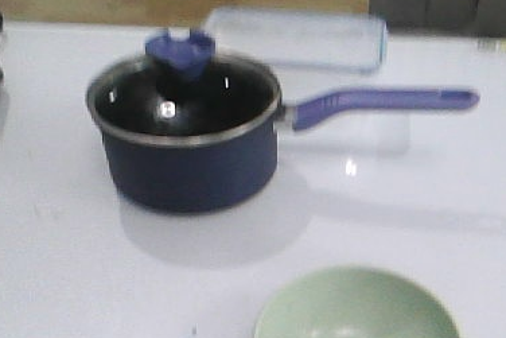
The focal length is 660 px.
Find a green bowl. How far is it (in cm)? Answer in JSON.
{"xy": [359, 323], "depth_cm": 49.5}
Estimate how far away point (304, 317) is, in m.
0.49
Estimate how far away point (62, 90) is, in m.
0.76
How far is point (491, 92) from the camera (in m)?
0.78
